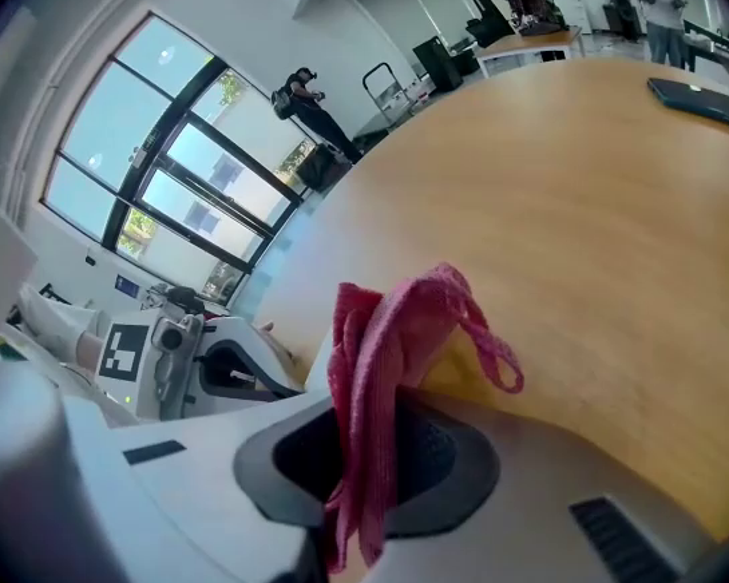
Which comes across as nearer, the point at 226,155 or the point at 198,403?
the point at 198,403

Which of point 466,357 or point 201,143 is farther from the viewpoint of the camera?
point 201,143

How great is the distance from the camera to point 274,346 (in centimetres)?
13.9

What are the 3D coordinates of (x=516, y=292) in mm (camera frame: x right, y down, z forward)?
(103, 1, 117)

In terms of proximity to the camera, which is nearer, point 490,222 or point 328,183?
point 490,222

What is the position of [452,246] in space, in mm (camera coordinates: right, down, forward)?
(78, -39, 166)

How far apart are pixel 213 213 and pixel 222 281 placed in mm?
1237

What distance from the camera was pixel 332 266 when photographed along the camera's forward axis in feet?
0.923

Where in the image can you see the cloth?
[388, 336]

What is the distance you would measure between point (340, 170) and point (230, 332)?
3344mm

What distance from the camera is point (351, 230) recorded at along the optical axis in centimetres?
29.5

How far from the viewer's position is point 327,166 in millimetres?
2862

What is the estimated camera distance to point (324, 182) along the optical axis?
296.9 cm

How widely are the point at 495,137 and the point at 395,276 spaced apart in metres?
0.222

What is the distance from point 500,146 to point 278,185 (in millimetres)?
3602

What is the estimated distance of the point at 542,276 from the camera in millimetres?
109

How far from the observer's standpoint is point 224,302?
3.512 metres

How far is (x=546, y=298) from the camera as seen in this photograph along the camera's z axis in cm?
10.3
